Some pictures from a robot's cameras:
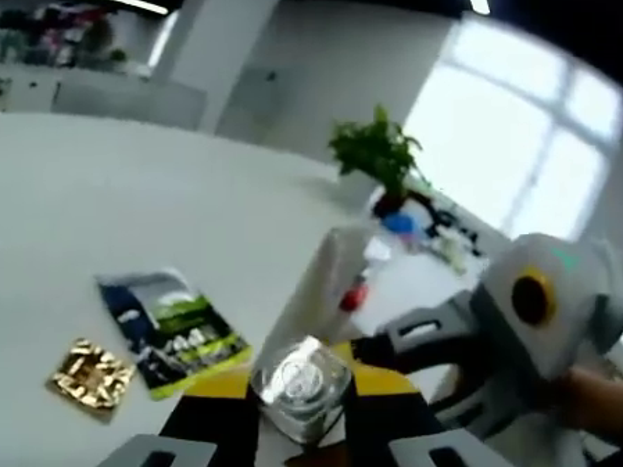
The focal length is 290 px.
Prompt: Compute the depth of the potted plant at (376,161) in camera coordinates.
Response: about 38.5 inches

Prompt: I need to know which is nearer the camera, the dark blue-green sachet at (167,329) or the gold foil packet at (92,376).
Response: the gold foil packet

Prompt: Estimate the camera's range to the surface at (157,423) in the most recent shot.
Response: about 6.6 inches

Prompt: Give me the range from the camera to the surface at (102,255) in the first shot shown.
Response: about 11.4 inches

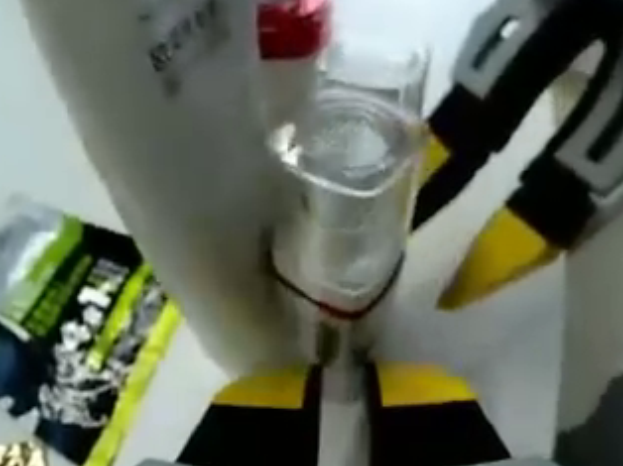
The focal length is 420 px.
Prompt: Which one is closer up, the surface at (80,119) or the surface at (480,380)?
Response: the surface at (80,119)

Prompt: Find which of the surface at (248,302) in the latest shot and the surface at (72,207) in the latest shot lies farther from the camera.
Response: the surface at (72,207) in the latest shot

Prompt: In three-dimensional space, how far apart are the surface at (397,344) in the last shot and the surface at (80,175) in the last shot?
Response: about 8.5 inches

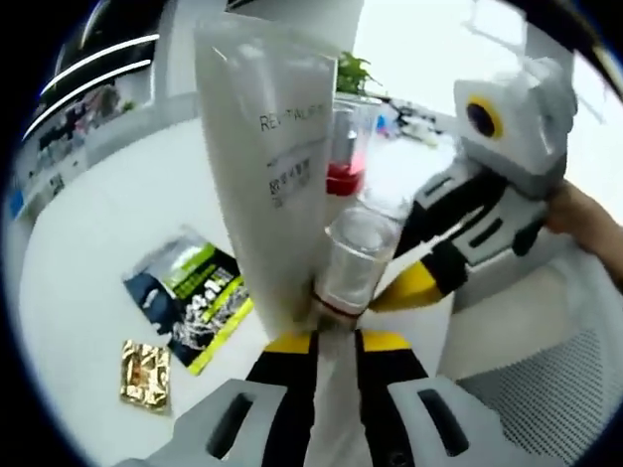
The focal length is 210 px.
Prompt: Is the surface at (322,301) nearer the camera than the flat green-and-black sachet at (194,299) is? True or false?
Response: true

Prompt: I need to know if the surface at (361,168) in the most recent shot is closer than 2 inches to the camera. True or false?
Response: false

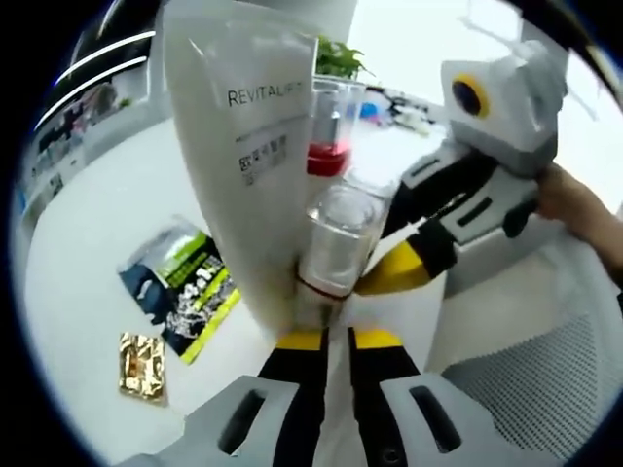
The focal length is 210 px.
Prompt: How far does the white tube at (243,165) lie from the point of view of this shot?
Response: about 1.8 inches

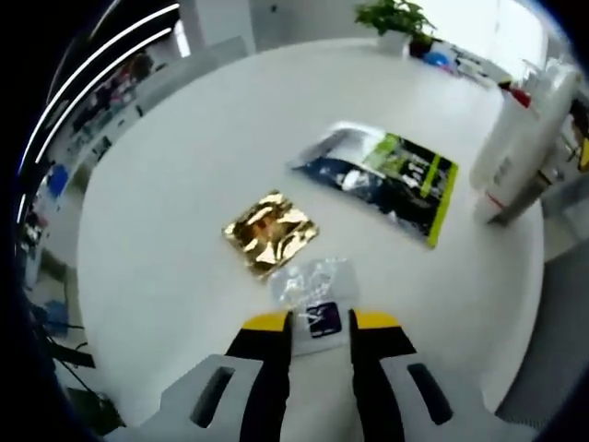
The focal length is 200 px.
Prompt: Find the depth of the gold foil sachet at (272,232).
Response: about 6.2 inches

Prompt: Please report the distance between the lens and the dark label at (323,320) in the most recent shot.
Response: about 4.6 inches

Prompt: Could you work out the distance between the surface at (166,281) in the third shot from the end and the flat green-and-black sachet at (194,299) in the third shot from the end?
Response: about 1.8 inches

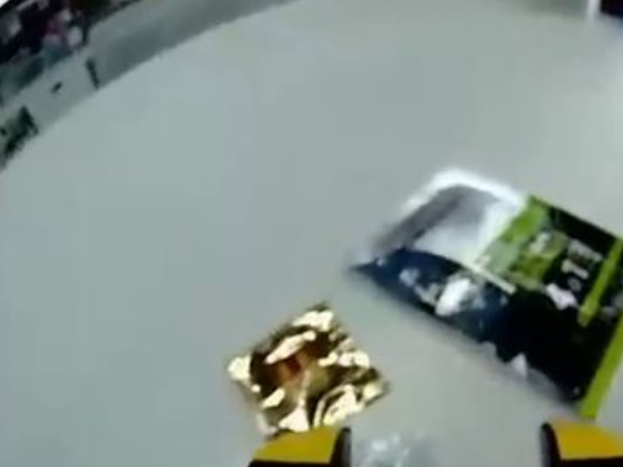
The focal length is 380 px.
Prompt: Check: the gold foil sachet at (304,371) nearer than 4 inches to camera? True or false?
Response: false

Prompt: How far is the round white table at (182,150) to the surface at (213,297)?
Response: about 7.9 inches

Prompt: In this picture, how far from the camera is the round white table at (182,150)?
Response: about 14.5 inches

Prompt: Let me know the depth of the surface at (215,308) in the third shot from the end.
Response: about 6.0 inches

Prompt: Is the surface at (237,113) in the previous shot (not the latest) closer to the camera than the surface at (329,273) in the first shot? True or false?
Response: false

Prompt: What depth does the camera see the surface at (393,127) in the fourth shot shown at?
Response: about 28.7 inches

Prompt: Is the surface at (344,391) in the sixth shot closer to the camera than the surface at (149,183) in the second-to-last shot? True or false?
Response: true

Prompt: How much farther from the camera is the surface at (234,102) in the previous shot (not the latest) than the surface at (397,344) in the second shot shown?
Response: 5.7 inches

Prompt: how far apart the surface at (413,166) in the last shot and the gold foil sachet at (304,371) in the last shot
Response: about 6.5 inches

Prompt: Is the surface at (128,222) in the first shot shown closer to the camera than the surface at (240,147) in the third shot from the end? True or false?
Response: false

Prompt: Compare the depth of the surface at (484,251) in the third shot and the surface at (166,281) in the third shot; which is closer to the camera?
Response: the surface at (484,251) in the third shot

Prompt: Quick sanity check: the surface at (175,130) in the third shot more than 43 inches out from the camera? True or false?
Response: false

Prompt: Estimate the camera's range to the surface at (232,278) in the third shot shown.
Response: about 7.7 inches

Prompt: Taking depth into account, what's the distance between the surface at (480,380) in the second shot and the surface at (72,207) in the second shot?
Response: about 9.4 inches

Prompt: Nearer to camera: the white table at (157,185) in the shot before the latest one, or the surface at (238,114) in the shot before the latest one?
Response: the white table at (157,185) in the shot before the latest one

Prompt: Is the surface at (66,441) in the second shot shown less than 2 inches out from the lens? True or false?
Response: false

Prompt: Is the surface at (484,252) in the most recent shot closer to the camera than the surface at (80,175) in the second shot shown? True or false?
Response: true

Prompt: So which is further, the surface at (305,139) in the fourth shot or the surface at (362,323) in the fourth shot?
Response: the surface at (362,323) in the fourth shot

